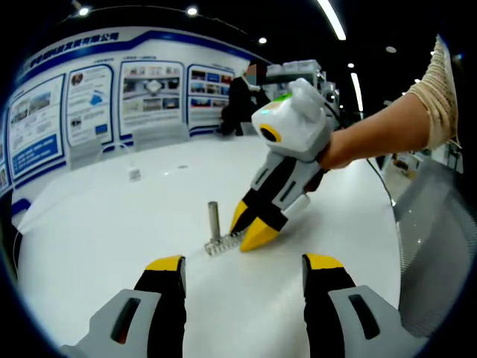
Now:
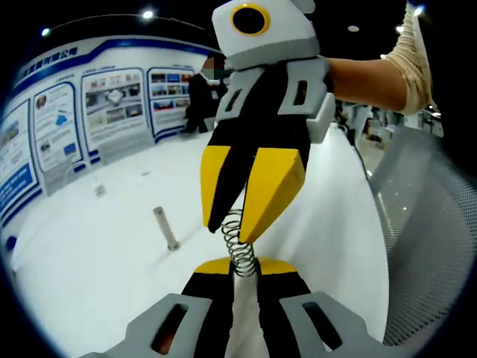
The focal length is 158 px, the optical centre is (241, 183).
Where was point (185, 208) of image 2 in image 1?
[227, 206]
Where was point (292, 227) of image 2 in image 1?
[324, 239]
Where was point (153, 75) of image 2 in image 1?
[193, 72]
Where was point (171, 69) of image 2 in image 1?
[212, 69]
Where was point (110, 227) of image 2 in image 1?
[146, 211]
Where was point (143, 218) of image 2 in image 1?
[183, 209]
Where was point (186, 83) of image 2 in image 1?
[226, 85]
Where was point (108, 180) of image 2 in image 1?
[144, 166]
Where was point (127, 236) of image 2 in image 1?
[165, 223]
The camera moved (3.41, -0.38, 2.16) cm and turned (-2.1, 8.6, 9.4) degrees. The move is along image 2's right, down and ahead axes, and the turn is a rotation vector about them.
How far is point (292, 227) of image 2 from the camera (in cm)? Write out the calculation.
Same point in image 1: (324, 239)
Lens distortion: too large to triangulate
Depth ≈ 19.7 cm
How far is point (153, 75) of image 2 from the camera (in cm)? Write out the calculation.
Same point in image 1: (193, 72)
Lens distortion: too large to triangulate
Depth ≈ 165.9 cm
